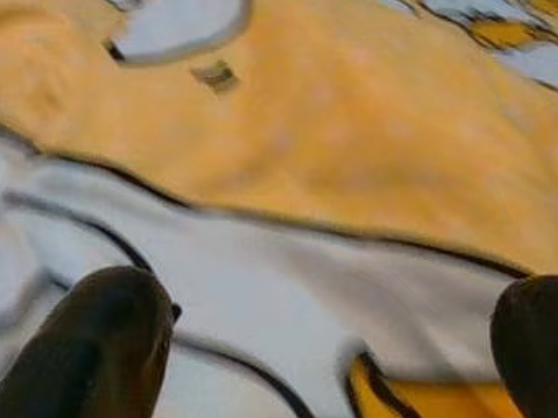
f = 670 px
pixel 117,252 camera range: 28.0 centimeters
viewer distance to pixel 259,148: 32.2 centimeters
pixel 354,153 z-depth: 30.2 centimeters
pixel 272,168 camera depth: 31.6 centimeters
true distance pixel 117,252 to pixel 99,165: 5.4 centimeters
farther from camera (pixel 63,56 vs pixel 99,165): Pixel 63,56
